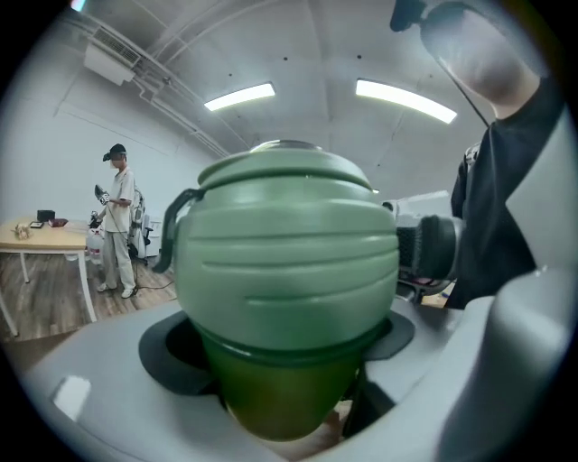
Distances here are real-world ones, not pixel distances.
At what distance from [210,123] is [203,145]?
62.1 centimetres

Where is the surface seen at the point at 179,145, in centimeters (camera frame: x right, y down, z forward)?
(-237.0, -184.6, 229.8)

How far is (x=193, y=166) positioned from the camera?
283.4 centimetres

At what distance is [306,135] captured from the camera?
319.5cm

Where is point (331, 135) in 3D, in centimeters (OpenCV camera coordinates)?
(117.2, -233.2, 294.5)

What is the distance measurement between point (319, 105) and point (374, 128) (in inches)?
51.23

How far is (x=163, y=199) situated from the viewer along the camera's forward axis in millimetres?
2359

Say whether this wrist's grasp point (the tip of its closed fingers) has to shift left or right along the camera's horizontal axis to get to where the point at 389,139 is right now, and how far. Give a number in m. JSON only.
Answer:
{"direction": "right", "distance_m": 2.409}

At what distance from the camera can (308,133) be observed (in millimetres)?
3067

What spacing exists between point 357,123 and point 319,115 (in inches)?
32.94

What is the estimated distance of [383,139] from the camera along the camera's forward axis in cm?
244.8

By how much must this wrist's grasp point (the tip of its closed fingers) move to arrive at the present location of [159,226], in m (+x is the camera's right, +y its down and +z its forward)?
(-2.605, -0.094, 2.101)

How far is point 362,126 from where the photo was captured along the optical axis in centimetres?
232.6

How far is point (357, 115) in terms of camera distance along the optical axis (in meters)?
2.062

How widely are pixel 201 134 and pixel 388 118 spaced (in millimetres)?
3832

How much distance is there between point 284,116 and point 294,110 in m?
0.331

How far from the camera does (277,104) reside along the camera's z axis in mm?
2264

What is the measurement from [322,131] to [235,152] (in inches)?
107.44

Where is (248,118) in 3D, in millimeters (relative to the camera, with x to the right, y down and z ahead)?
(-926, -2782, 2837)

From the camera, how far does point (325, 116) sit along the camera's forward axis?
7.803 ft
